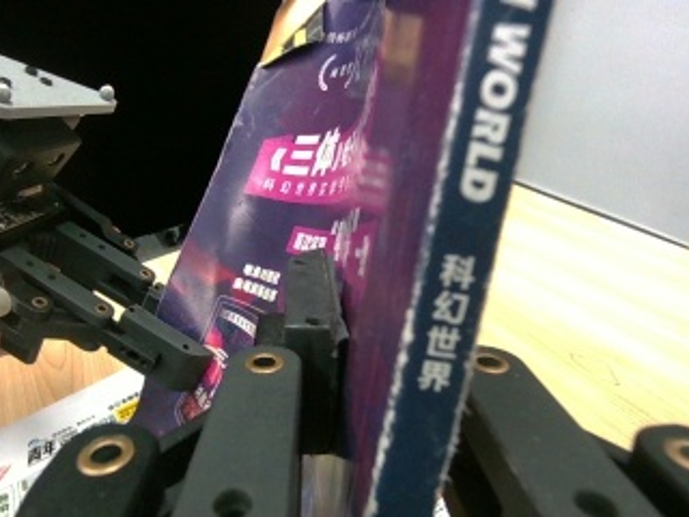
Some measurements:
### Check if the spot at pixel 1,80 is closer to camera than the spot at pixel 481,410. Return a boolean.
false

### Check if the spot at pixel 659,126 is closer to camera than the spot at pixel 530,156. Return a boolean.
true

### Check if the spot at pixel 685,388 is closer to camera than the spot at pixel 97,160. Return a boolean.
true

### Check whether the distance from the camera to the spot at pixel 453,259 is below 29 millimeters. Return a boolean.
false

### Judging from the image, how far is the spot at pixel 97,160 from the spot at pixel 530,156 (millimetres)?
around 1376 millimeters

